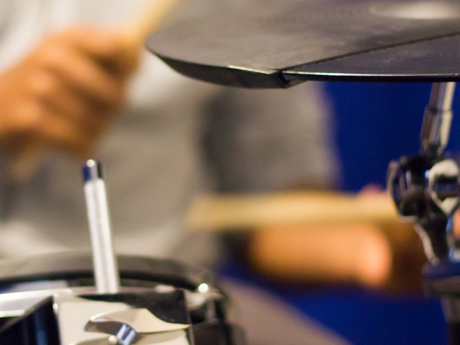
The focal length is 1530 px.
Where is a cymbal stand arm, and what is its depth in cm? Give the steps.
Location: (437, 120)
Edge pixels: (431, 157), (445, 81)
Span in the image = sqrt((445 - 431)^2 + (157 - 81)^2) = 77 px
True span: about 4.7 cm
Depth = focal length * true span / span in the image = 1530 * 4.7 / 77 = 93.4 cm
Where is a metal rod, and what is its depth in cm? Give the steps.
Location: (100, 229)
Edge pixels: (91, 160), (109, 293)
Span in the image = sqrt((109 - 91)^2 + (293 - 160)^2) = 134 px
True span: about 7.8 cm
Depth = focal length * true span / span in the image = 1530 * 7.8 / 134 = 89.1 cm
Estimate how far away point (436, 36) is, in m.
0.876
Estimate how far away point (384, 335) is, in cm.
217.2
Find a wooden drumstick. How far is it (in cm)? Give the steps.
Location: (288, 210)
Edge pixels: (189, 214), (394, 208)
Span in the image = sqrt((394 - 189)^2 + (214 - 208)^2) = 205 px
True span: about 19.7 cm
Depth = focal length * true span / span in the image = 1530 * 19.7 / 205 = 147.0 cm
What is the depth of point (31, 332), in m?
0.871
